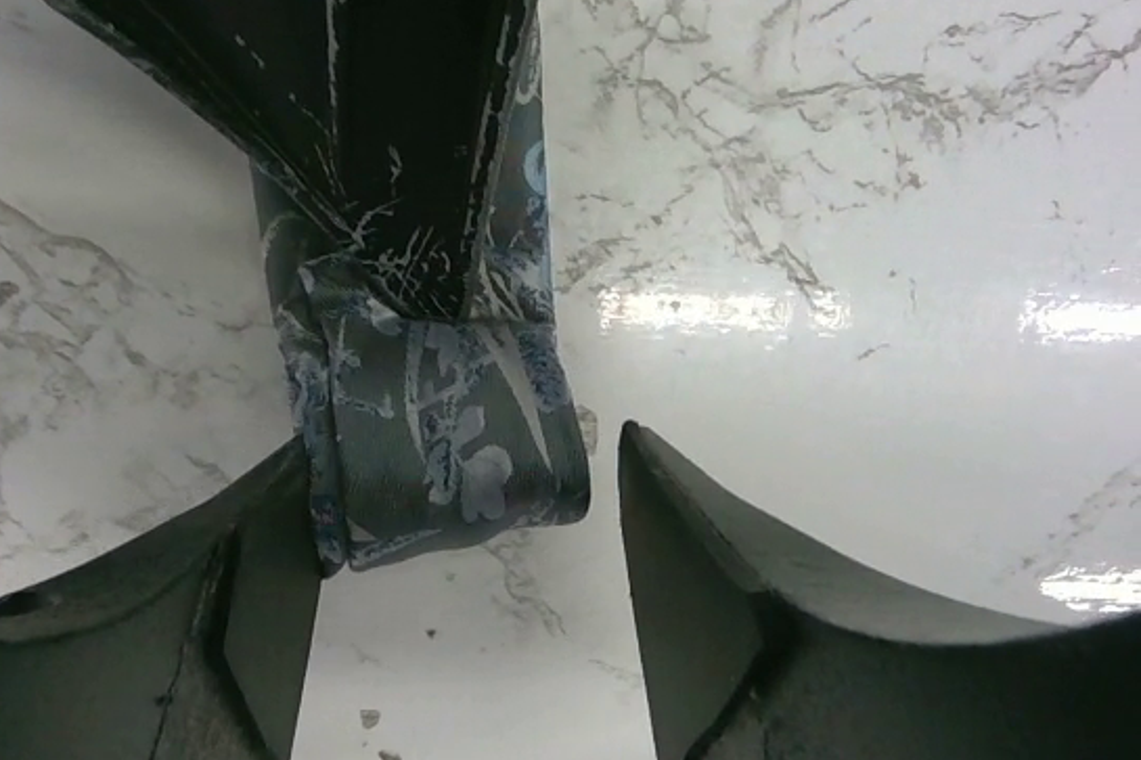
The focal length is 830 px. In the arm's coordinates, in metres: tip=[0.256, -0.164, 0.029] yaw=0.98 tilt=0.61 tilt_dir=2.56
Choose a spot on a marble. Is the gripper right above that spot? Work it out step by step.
Marble: pixel (844, 84)
Spot straight below the gripper: (474, 447)
Error right in the picture ≈ 0.072 m
Error up in the picture ≈ 0.064 m
Picture right, in the arm's axes = (cos(yaw), sin(yaw)) = (cos(0.98), sin(0.98)) = (0.557, 0.830)
Picture up, in the arm's axes = (-sin(yaw), cos(yaw)) = (-0.830, 0.557)
Move = error right × picture right + error up × picture up = 0.072 × (0.557, 0.830) + 0.064 × (-0.830, 0.557) = (-0.013, 0.095) m
New position = tip + move = (0.256, -0.164) + (-0.013, 0.095) = (0.243, -0.069) m
Length of the move = √((-0.013)² + 0.095²) = 0.096 m
Lined up (within 0.02 m)? 0.096 ≥ 0.02, so no
